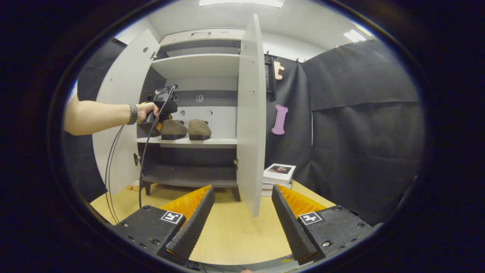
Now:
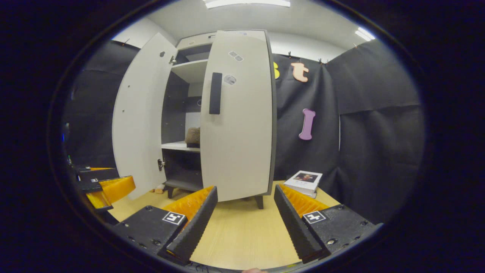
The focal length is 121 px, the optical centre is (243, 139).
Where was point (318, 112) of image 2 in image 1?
[291, 108]
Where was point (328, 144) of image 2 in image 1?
[301, 139]
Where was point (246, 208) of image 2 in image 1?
[222, 200]
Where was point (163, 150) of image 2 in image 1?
[138, 144]
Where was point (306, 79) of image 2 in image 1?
[281, 76]
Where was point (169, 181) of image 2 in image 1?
[145, 176]
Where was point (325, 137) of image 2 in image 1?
[298, 132]
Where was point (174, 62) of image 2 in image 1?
[155, 57]
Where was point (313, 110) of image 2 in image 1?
[286, 107]
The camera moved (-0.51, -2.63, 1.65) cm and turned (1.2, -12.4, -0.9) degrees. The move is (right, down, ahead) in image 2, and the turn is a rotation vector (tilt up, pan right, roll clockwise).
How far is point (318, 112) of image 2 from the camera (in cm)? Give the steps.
Match in image 1: (291, 108)
Lens distortion: too large to triangulate
Depth by eye ≈ 90.7 cm
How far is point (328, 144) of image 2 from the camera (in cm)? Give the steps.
Match in image 1: (301, 139)
Lens distortion: too large to triangulate
Depth by eye ≈ 90.1 cm
